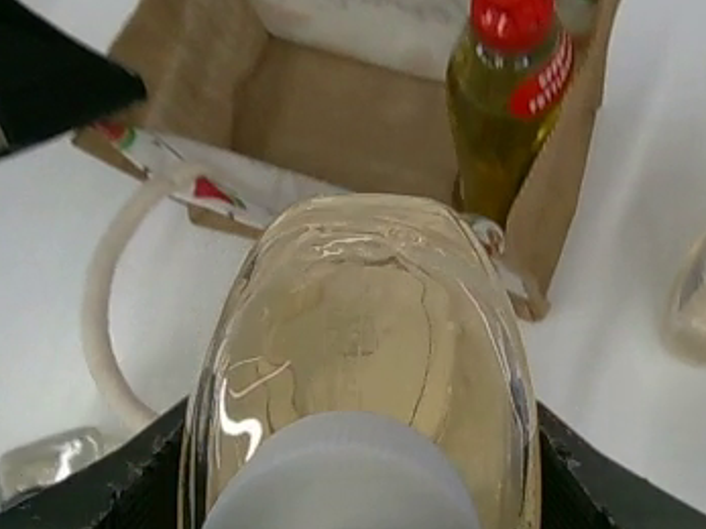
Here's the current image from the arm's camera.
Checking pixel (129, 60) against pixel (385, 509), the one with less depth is pixel (385, 509).
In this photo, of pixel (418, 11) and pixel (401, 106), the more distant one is pixel (401, 106).
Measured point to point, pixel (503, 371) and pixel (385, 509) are 4.4 cm apart.
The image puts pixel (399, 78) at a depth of 49.8 cm.
